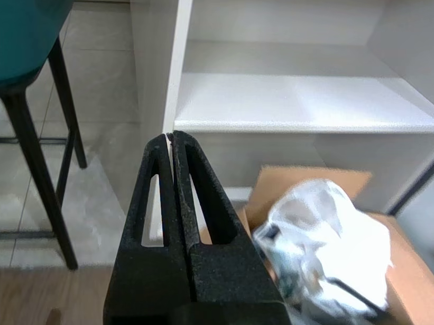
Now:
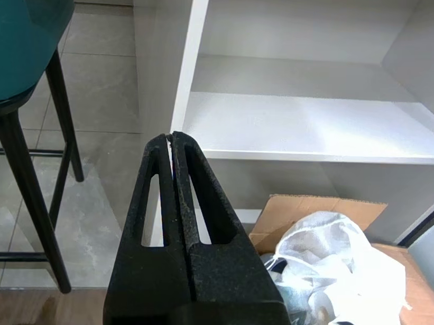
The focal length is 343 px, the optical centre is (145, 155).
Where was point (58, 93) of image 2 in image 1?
[61, 82]
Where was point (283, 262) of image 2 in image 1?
[276, 229]
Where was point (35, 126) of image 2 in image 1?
[38, 117]
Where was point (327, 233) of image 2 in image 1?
[316, 200]
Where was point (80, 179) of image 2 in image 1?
[83, 166]
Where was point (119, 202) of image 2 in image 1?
[121, 187]
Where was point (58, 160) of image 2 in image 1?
[62, 148]
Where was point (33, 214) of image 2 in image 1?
[42, 194]
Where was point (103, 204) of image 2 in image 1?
[106, 189]
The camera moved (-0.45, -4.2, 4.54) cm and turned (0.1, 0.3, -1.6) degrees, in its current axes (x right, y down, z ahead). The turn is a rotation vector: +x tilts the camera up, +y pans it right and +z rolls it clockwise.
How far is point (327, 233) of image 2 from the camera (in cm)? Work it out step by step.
In image 1: (316, 200)
Lens distortion: small
With the camera's turn undone = (316, 200) rotated by (-0.1, -0.3, 1.6) degrees = (312, 205)
Shift in y = 205 - 233 = -28 px
Pixels from centre = 205 - 155 = 50 px
Depth = (focal length * move down - pixels from centre * move ahead) / shift = (343 * (-4.2) - 50 * 4.54) / (-28) = (-1440.6 - 227) / (-28) = -1667.6 / (-28) = 59.6 cm
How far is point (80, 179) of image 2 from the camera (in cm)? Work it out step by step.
In image 1: (83, 166)
Lens distortion: small
With the camera's turn undone = (83, 166) rotated by (-0.1, -0.3, 1.6) degrees = (81, 165)
Shift in y = 165 - 179 = -14 px
Pixels from centre = 165 - 155 = 10 px
Depth = (focal length * move down - pixels from centre * move ahead) / shift = (343 * (-4.2) - 10 * 4.54) / (-14) = (-1440.6 - 45.4) / (-14) = -1486 / (-14) = 106.1 cm
